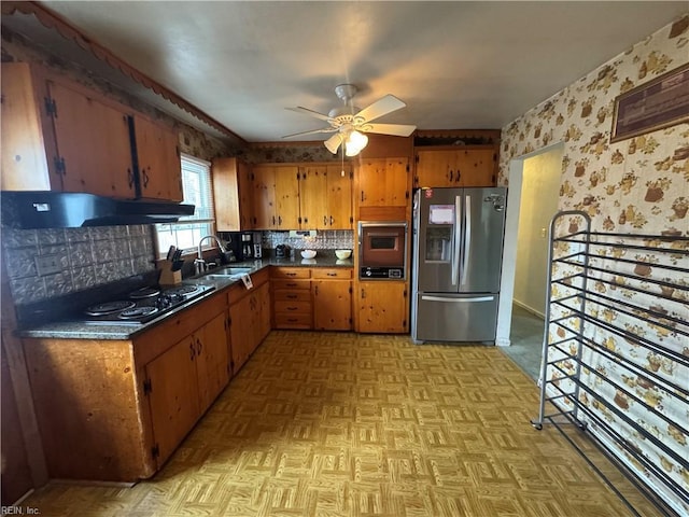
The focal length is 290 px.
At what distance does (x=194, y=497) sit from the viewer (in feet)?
5.28

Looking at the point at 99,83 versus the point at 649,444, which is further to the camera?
the point at 99,83

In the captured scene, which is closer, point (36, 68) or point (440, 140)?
point (36, 68)

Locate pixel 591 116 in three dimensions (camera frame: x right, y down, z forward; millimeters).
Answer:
(1706, -977, 2023)

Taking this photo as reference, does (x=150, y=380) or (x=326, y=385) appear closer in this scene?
(x=150, y=380)

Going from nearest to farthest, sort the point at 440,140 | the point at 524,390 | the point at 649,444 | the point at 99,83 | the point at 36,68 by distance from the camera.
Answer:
the point at 36,68 → the point at 649,444 → the point at 99,83 → the point at 524,390 → the point at 440,140

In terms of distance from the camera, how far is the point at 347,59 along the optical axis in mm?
1815

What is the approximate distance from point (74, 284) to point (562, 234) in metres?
3.53

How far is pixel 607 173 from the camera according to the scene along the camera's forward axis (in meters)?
1.89

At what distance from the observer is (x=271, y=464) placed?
181 centimetres

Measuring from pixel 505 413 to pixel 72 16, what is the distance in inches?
141

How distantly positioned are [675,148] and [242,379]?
11.0 ft

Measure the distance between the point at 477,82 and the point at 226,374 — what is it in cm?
310

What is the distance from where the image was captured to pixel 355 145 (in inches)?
90.9

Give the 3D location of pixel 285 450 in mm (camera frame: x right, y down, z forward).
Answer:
(-384, 1257, 1917)

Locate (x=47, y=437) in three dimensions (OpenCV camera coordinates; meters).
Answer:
(-1.66, 1.00, 1.64)

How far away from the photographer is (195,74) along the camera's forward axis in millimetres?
2018

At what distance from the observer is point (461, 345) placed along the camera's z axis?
343 cm

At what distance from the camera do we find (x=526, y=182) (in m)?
4.62

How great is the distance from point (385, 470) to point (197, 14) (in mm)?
2652

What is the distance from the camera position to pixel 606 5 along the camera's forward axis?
1384 millimetres

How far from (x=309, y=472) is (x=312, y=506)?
0.71 feet

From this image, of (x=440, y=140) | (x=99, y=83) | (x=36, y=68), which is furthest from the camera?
(x=440, y=140)
